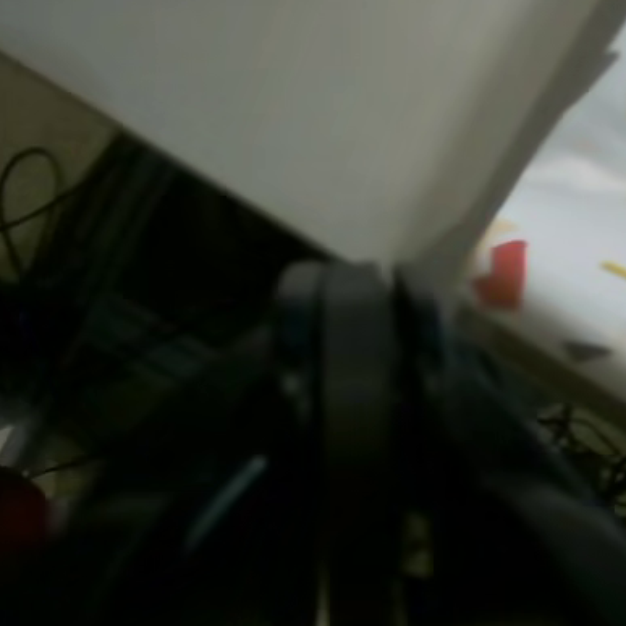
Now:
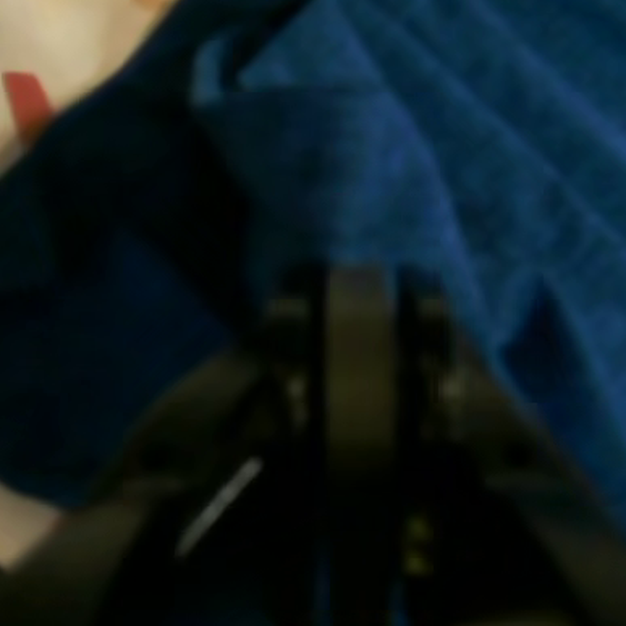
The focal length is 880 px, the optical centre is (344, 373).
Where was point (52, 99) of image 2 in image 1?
out of view
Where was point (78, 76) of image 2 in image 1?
out of view
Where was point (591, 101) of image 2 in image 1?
out of view
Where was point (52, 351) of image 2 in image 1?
out of view
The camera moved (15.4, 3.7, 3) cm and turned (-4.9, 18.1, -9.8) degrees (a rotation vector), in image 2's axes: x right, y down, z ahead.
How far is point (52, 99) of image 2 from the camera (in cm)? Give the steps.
Match in image 1: out of view, so can't triangulate
Estimated depth: about 18.4 cm
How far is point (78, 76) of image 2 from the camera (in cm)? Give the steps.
Match in image 1: out of view, so can't triangulate
Estimated depth: about 18.5 cm
